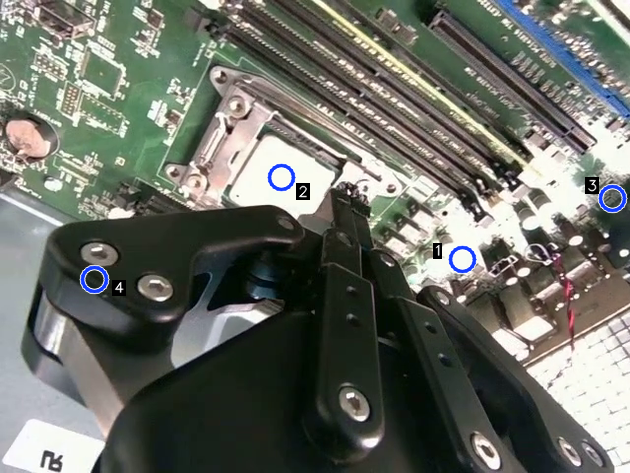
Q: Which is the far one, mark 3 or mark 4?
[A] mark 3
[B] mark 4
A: [A]
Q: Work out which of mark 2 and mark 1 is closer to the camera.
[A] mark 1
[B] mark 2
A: [B]
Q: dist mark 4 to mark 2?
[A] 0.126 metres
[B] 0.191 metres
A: [A]
